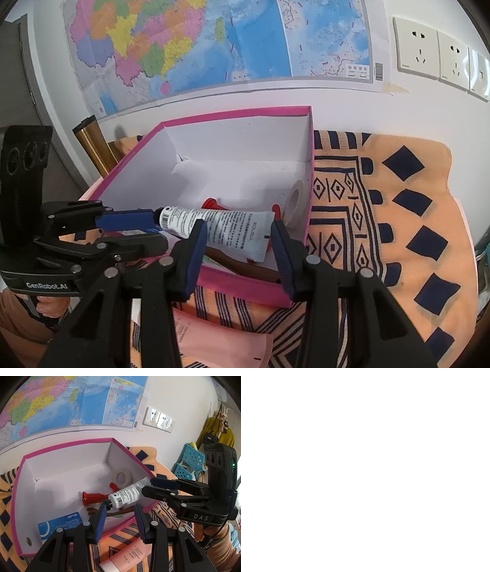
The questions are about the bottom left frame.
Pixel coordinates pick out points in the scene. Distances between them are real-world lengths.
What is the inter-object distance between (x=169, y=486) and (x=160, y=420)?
374mm

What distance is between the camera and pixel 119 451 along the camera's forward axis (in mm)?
273

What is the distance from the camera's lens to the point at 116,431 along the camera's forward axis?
31.4cm

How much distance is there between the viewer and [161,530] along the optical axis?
0.066 m

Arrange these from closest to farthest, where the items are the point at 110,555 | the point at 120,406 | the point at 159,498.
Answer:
the point at 159,498 → the point at 110,555 → the point at 120,406

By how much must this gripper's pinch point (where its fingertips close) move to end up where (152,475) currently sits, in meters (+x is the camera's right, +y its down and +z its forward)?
(0.071, -0.049, 0.069)

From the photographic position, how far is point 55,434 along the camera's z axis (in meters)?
0.204

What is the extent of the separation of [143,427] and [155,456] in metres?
0.186

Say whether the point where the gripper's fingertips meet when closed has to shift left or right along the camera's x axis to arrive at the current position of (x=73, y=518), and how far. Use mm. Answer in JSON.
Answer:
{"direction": "left", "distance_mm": 97}

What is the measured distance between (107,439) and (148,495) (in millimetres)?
224

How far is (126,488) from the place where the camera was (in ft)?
0.478

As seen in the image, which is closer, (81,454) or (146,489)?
(146,489)

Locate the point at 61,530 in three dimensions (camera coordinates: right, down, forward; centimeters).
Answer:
(-5.3, 4.3, 6.1)

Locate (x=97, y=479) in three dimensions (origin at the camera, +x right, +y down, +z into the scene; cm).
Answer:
(-7.5, -0.8, 28.6)

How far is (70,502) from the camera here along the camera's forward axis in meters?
0.212

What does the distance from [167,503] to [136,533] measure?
0.434ft

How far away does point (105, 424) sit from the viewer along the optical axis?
0.894 ft

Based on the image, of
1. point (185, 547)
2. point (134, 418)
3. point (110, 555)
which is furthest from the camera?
point (134, 418)

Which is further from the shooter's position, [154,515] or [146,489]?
[154,515]

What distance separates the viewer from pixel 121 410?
10.01 inches

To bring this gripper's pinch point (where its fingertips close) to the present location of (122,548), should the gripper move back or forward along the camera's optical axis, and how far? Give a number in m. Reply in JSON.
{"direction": "forward", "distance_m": 0.038}

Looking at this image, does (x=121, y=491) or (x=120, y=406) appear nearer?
(x=121, y=491)

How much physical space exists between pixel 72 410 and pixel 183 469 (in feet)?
2.979

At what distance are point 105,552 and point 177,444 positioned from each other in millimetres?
768

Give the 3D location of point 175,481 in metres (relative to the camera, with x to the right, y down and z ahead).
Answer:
(0.104, -0.001, 0.156)

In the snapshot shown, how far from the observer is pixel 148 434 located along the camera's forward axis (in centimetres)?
39.3

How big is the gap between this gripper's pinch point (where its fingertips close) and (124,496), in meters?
0.015
